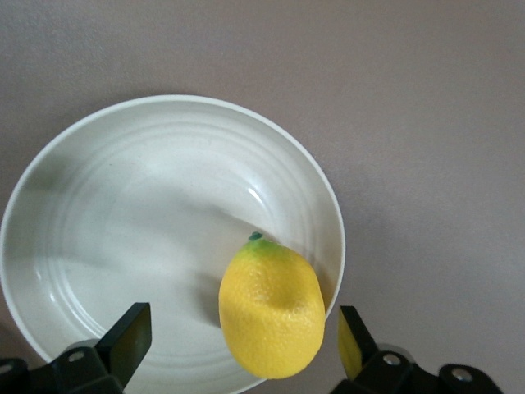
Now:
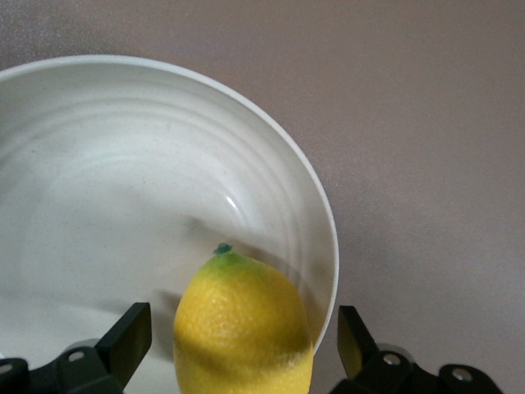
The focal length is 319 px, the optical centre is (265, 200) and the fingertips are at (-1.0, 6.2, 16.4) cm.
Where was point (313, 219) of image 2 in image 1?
[324, 212]
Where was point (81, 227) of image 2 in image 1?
[145, 221]
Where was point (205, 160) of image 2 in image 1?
[238, 167]
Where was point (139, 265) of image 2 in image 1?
[189, 249]
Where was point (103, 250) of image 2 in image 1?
[162, 238]
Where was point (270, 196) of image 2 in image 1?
[289, 194]
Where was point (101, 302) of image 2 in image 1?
[160, 277]
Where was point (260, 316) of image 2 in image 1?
[286, 285]
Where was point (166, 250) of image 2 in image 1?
[209, 238]
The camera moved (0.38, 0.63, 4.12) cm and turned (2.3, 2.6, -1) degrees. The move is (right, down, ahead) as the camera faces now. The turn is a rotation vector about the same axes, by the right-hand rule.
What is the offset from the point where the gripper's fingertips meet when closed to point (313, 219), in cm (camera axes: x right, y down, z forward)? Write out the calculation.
In image 1: (324, 212)
Lens distortion: small
Corrected for the turn = (324, 212) rotated by (-2.3, -2.6, 1) degrees = (309, 226)
Shift in y = 226 - 219 = 7 px, too small to triangulate
Estimated depth ≈ 15.5 cm
Right of the camera = (x - centre x) · depth / focal length = (313 - 265) · 15.5 / 319 = 2.3 cm
Down from the camera = (y - centre y) · depth / focal length = (219 - 200) · 15.5 / 319 = 0.9 cm
Offset = (right, down, depth) - fingertips = (2.3, 0.9, 15.5) - (-1.0, 6.2, 16.4) = (3.3, -5.3, -0.9) cm
Between the fingers? no
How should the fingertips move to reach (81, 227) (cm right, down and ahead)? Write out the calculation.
In image 1: (145, 221)
Lens distortion: small
Corrected for the turn = (145, 221) rotated by (-2.3, -2.6, 1) degrees = (127, 232)
Shift in x = 127 - 81 = 46 px
Pixels from centre = 127 - 265 = -138 px
Depth = (focal length · move right - pixels from centre · move ahead) / shift = (319 · 0.38 - (-138) · 4.12) / 46 = (121.22 - (-568.56)) / 46 = 689.78 / 46 = 15.0 cm
Right of the camera = (x - centre x) · depth / focal length = (81 - 265) · 15.0 / 319 = -8.7 cm
Down from the camera = (y - centre y) · depth / focal length = (227 - 200) · 15.0 / 319 = 1.3 cm
Offset = (right, down, depth) - fingertips = (-8.7, 1.3, 15.0) - (-1.0, 6.2, 16.4) = (-7.7, -4.9, -1.4) cm
Between the fingers? no
